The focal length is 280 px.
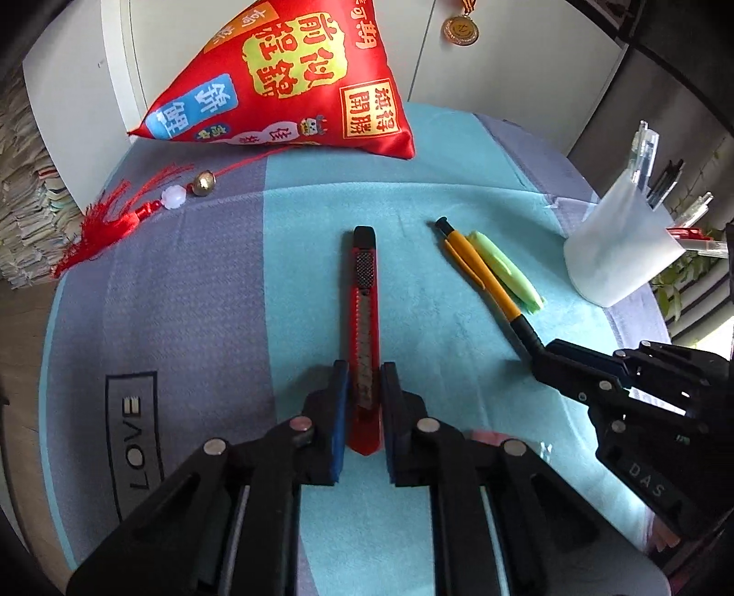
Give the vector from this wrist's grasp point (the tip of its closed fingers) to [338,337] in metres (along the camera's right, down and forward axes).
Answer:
(-0.014, -0.016, 0.004)

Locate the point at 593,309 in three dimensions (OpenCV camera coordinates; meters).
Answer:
(0.181, 0.008, 0.173)

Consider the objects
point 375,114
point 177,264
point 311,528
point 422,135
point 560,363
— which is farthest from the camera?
point 422,135

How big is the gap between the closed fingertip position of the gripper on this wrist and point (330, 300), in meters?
0.04

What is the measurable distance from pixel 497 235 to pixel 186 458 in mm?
232

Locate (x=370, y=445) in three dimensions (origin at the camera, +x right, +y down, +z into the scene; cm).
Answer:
(0.1, 6.3, 10.9)

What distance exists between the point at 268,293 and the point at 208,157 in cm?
14.8

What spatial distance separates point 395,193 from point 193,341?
0.515 ft

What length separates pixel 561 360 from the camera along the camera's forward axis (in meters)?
0.12

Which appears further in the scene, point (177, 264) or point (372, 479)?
point (177, 264)

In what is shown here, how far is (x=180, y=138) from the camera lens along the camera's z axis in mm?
128

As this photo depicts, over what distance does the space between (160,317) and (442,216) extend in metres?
0.18

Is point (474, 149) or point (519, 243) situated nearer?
point (519, 243)

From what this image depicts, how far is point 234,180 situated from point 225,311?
0.10 metres

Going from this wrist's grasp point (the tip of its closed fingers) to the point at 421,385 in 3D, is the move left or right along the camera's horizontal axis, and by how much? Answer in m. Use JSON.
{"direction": "right", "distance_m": 0.026}

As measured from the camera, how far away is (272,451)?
6.4 cm

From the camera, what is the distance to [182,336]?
0.12m

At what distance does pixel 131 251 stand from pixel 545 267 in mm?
294

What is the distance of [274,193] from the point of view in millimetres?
171

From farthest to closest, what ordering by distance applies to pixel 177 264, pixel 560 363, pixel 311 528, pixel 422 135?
pixel 422 135
pixel 177 264
pixel 560 363
pixel 311 528

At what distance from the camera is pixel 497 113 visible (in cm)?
48.7

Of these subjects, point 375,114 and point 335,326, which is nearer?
point 335,326

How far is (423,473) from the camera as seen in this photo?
64 millimetres

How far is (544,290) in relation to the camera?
0.562 ft

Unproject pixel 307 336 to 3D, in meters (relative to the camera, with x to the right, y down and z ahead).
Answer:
(-0.029, 0.018, 0.132)

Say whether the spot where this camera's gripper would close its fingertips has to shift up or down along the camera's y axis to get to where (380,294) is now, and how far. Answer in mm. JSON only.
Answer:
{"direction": "up", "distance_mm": 37}

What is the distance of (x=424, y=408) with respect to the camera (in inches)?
3.49
